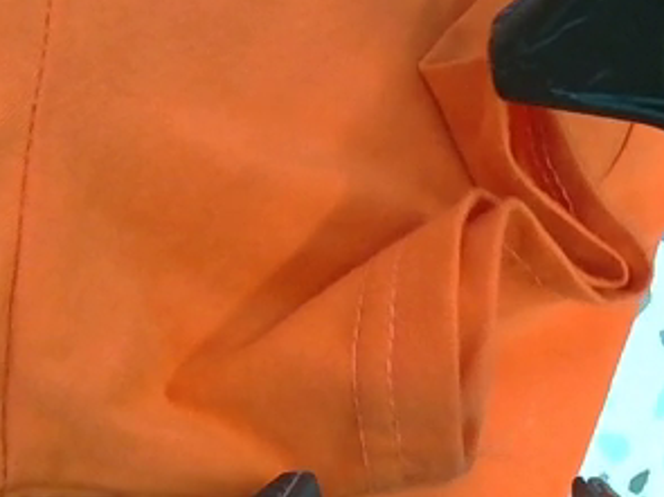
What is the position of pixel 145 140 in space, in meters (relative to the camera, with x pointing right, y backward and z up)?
(-0.031, -0.160, 0.018)

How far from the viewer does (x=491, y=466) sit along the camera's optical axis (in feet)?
0.66

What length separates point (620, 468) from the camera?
0.23 meters

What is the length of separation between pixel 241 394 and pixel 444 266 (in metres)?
0.04

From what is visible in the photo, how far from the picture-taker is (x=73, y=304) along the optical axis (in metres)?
0.15

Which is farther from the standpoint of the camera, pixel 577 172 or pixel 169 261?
pixel 577 172

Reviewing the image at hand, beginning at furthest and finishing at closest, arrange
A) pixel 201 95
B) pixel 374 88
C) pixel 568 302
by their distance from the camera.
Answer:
pixel 568 302 > pixel 374 88 > pixel 201 95

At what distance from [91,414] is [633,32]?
0.10 meters

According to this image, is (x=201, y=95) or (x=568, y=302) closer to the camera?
(x=201, y=95)

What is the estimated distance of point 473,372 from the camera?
155 millimetres

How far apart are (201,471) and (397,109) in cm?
8.7

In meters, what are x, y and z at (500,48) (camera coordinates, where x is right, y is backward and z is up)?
(0.029, -0.149, 0.034)

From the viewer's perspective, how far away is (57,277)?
14.7 centimetres

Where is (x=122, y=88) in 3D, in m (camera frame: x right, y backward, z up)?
(-0.034, -0.159, 0.026)

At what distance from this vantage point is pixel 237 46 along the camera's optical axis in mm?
172

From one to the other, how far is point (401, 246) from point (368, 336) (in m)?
0.02

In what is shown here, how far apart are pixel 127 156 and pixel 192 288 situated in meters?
0.03

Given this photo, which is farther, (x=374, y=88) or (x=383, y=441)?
(x=374, y=88)

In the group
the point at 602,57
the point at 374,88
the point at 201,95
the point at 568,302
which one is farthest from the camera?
the point at 568,302

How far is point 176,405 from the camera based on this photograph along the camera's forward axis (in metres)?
0.15

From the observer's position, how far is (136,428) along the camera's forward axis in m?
0.15

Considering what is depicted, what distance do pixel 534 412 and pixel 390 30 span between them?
97 mm

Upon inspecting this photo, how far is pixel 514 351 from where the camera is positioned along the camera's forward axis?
0.689 ft
